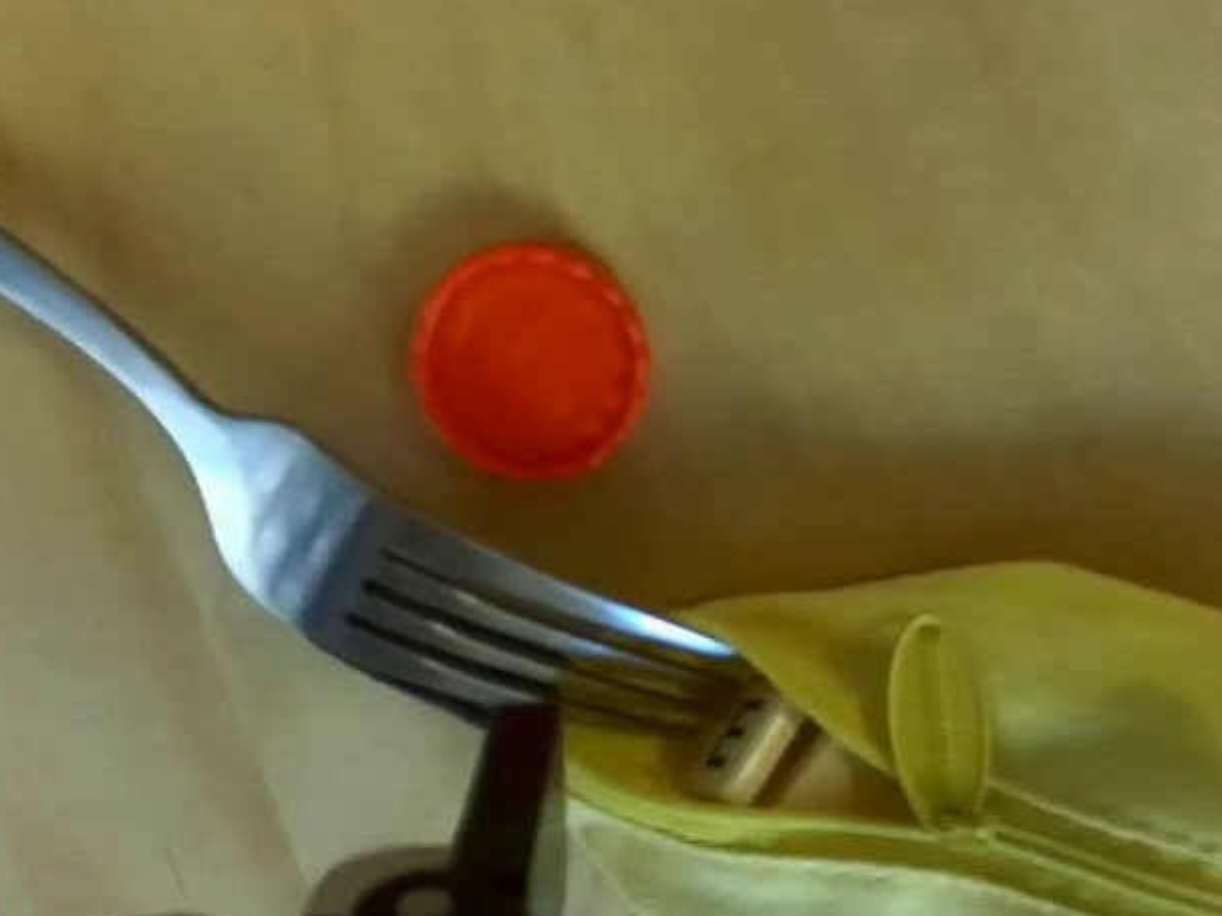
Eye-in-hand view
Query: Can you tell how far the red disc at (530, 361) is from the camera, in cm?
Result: Close to 19.6 cm.
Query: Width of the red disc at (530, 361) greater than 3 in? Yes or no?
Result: No.
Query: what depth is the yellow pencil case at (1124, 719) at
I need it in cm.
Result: 18.6 cm from the camera.
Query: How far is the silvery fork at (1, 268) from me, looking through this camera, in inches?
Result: Estimated at 7.9 in.
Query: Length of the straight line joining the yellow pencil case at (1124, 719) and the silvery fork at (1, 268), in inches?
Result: Just about 6.3 in.
